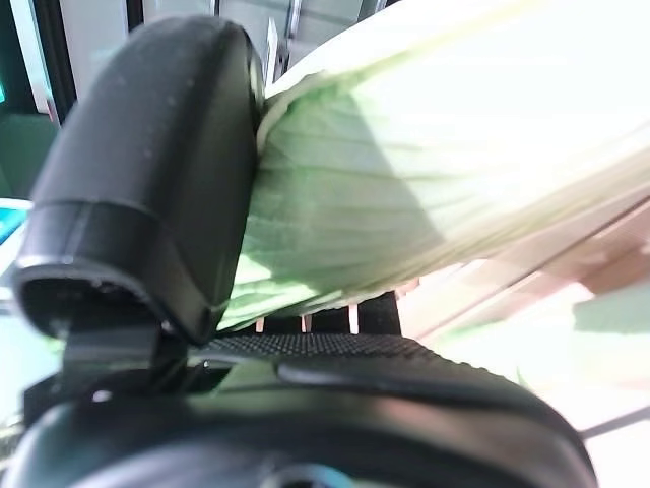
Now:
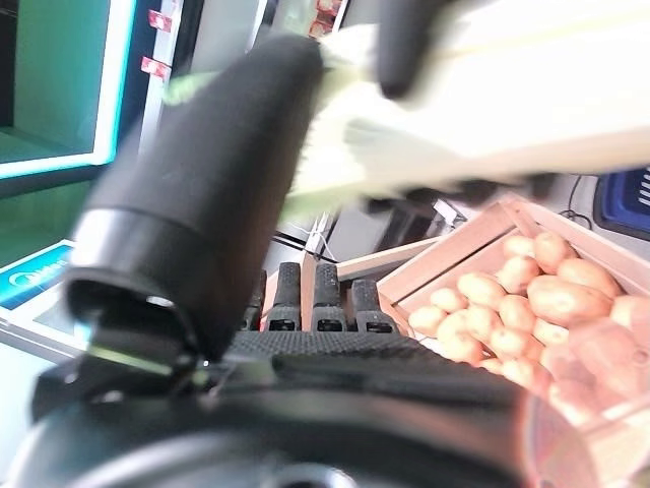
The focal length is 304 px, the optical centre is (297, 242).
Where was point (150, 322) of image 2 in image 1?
on the gripper
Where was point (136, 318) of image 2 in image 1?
on the gripper
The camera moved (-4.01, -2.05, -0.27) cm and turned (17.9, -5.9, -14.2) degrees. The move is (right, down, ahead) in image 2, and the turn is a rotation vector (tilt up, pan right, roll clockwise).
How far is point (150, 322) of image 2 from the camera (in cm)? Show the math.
Match in image 1: it moves with the camera, so can't triangulate
Estimated depth ≈ 5.2 cm
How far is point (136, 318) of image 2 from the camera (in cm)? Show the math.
Match in image 1: it moves with the camera, so can't triangulate
Estimated depth ≈ 5.2 cm
